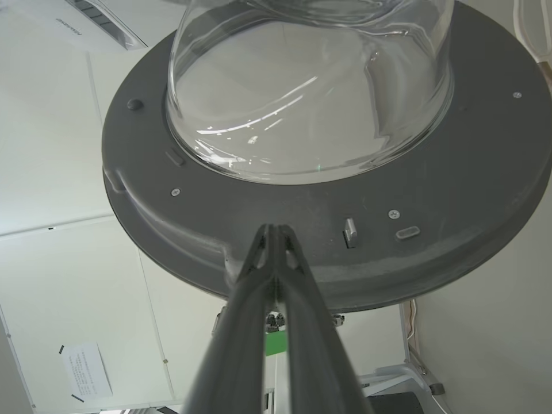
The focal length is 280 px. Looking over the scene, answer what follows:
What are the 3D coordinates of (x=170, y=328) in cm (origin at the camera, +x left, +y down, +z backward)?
(33.5, 38.3, -88.1)

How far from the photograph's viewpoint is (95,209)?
795 millimetres

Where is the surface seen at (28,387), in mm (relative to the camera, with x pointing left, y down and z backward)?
(852, 625, -901)

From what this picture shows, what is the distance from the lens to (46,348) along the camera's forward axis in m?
0.847

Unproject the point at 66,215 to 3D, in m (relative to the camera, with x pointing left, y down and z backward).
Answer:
(0.589, 0.023, -0.762)

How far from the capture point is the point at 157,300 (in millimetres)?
863

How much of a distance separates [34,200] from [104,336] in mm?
442

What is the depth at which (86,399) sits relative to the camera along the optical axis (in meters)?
0.875

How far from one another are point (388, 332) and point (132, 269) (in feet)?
2.841

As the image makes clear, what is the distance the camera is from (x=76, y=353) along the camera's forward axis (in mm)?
823

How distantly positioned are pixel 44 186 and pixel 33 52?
0.390 meters

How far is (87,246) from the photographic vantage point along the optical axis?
77.9 centimetres

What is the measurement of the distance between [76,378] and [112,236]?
0.523 metres

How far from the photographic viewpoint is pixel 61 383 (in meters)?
0.885

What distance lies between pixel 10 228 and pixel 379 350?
1.193 m

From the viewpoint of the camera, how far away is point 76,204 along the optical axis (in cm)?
78.0

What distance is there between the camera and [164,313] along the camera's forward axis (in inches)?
34.00

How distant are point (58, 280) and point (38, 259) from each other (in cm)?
8.5
